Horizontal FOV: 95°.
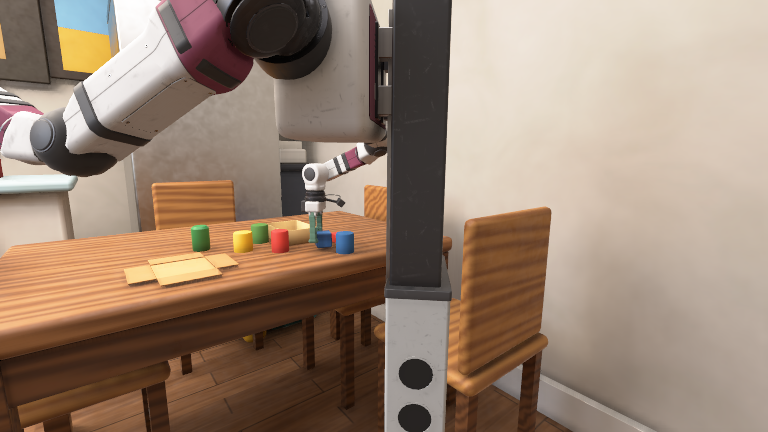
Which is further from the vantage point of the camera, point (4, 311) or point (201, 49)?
point (4, 311)

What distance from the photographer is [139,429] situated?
1397 millimetres

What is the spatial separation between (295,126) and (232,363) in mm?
1747

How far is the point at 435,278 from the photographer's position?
0.551m

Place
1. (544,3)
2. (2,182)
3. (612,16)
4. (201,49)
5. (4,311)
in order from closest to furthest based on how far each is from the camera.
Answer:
(201,49), (4,311), (612,16), (544,3), (2,182)

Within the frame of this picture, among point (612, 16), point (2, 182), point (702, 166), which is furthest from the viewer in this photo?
point (2, 182)

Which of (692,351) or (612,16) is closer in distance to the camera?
(692,351)

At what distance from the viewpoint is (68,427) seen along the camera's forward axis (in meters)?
1.334

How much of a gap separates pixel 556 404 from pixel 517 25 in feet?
5.141

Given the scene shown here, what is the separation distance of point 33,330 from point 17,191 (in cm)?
129.5

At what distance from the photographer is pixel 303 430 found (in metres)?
1.400

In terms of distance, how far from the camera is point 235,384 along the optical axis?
1.674 meters

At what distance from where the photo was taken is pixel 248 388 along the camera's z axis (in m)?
1.647

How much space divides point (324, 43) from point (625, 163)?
1.183 metres

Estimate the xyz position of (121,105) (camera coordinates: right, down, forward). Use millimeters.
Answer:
(-291, -123, 392)

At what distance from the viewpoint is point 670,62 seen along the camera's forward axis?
3.575 feet

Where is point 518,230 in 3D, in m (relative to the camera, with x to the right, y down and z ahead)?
(0.390, 0.042, 1.023)

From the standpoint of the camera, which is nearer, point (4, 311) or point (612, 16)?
point (4, 311)

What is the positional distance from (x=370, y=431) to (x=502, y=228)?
0.999 m

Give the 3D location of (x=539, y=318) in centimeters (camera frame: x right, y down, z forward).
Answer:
(52.3, 34.5, 118.7)

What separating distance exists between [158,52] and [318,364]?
1.746 m

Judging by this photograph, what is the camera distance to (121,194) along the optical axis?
2.913m

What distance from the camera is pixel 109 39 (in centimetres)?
241.9
